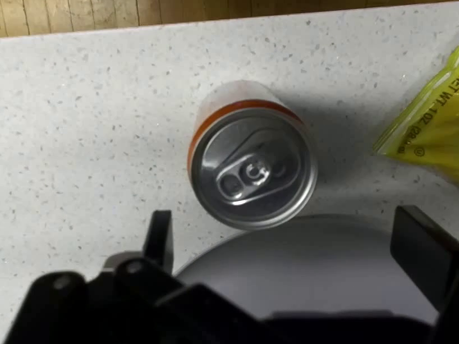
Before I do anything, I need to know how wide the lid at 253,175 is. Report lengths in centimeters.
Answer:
Around 5.3 cm, I'd say.
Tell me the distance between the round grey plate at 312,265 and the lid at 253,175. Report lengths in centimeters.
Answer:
I'd say 14.3 cm.
